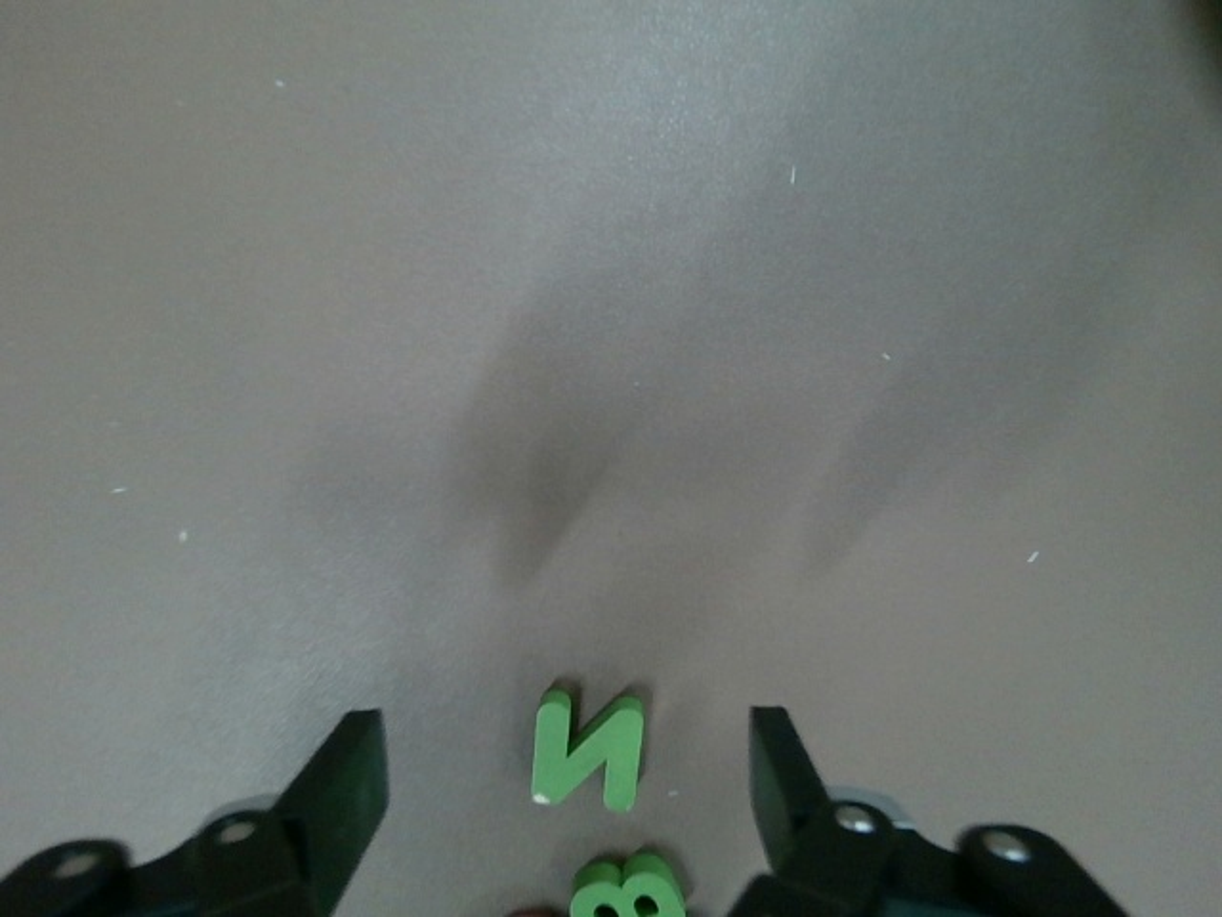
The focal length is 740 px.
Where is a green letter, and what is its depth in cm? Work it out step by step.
Position in the image: (613, 740)
Opposite edges: (536, 744), (640, 755)
Span in pixels = √((640 - 536)² + (755 - 744)²) = 105 px
Real span ≈ 3.0 cm
Distance from the camera = focal length · real span / span in pixels = 740 · 3.0 / 105 = 21.1 cm
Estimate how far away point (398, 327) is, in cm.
19.2
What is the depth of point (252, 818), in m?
0.11
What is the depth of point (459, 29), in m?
0.18
